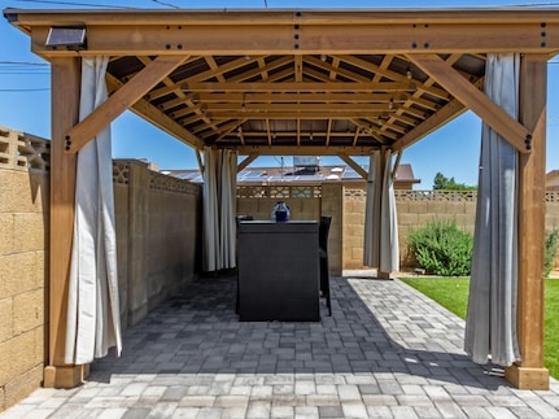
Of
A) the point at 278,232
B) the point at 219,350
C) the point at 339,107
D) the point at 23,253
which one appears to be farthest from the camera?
the point at 339,107

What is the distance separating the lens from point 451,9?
3013mm

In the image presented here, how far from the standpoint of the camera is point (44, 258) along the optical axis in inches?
124

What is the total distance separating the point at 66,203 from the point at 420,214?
24.1ft

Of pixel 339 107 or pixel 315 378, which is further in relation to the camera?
pixel 339 107

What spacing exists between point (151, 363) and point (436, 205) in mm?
7001

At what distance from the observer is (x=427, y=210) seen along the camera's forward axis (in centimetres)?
892

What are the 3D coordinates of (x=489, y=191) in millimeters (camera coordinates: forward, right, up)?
(3209, 1607, 141)

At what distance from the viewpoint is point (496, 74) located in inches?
124

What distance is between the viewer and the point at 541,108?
10.2ft

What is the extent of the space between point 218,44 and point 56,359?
2.59m

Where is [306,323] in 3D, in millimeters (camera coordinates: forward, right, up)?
(4894, 312, -1280)

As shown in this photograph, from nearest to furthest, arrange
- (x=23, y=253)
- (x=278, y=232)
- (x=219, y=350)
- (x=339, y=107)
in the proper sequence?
(x=23, y=253)
(x=219, y=350)
(x=278, y=232)
(x=339, y=107)

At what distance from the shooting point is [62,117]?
10.3 feet

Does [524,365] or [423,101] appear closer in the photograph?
[524,365]

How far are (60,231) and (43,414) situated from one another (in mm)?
1173

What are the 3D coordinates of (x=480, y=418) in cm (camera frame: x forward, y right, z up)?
(268, 124, -128)

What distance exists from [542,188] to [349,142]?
17.2 ft

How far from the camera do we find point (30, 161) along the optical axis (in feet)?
9.89

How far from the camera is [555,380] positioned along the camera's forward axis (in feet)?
10.7

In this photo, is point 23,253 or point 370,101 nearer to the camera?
point 23,253

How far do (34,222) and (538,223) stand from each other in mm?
3635

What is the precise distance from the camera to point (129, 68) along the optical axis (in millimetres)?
4031
